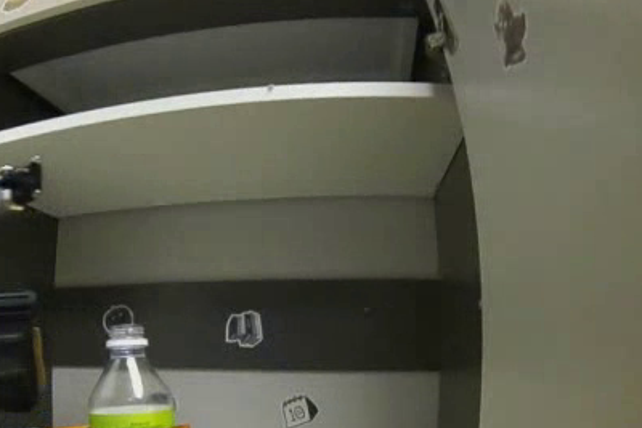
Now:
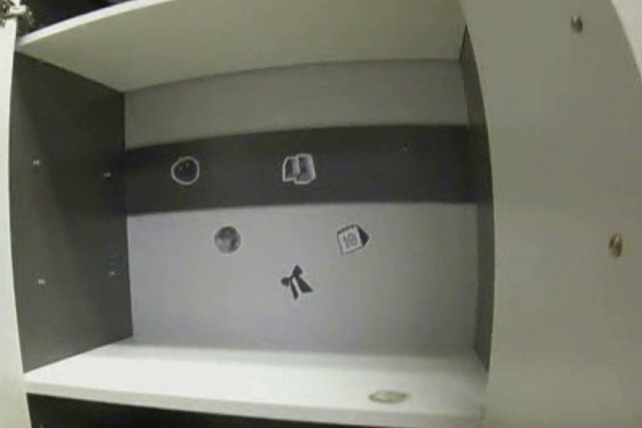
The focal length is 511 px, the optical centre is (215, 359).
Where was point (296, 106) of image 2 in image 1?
[247, 251]
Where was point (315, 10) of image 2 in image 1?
[283, 142]
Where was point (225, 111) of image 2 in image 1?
[167, 251]
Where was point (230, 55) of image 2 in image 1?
[178, 186]
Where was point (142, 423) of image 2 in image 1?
out of view
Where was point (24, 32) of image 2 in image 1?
out of view
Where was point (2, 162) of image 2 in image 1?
out of view
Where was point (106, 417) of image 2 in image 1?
out of view
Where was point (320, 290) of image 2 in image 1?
out of view
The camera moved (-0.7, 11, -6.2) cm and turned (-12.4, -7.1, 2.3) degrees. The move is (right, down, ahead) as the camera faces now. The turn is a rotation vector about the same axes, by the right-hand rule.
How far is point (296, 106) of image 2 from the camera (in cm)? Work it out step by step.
Match in image 1: (247, 251)
Lens distortion: too large to triangulate
Depth ≈ 58.5 cm
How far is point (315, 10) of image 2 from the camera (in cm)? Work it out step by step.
Match in image 1: (283, 142)
Lens distortion: too large to triangulate
Depth ≈ 40.6 cm
